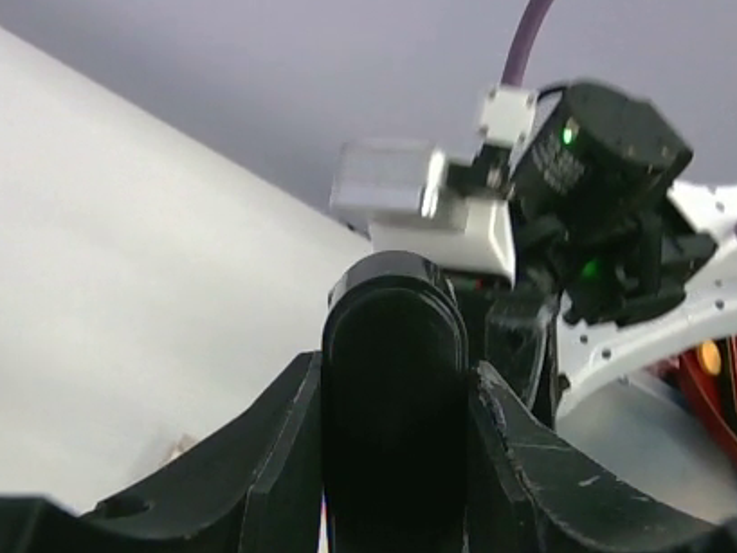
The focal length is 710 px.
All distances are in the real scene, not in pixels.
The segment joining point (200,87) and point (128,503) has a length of 737 mm.
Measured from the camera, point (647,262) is 362 mm away.
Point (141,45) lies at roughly 741 mm from the camera.
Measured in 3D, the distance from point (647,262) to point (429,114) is 420 mm.
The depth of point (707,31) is 669 mm.
